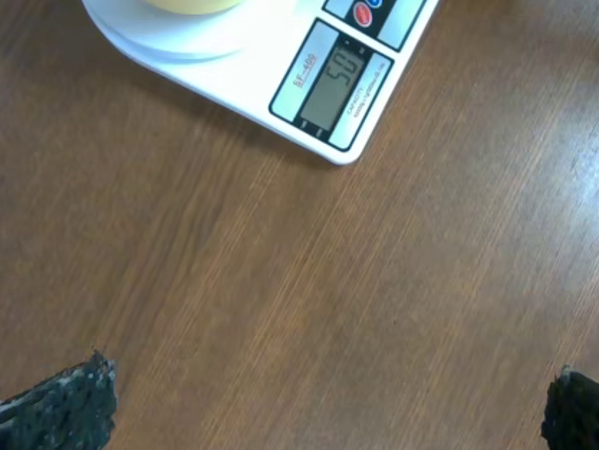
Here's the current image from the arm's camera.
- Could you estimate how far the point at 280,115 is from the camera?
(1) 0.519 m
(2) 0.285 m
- 2
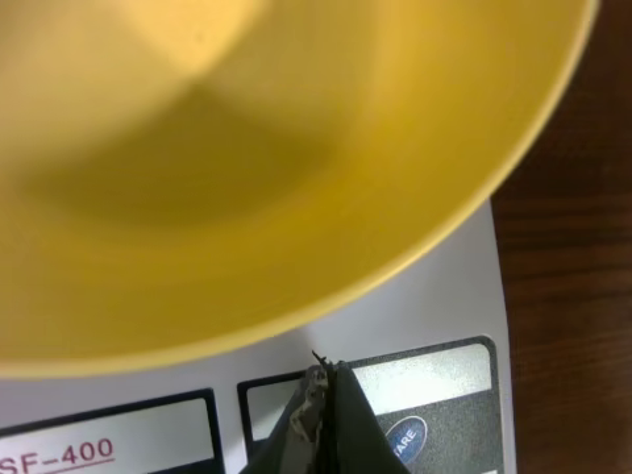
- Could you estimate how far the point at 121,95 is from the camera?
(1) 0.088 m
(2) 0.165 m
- 1
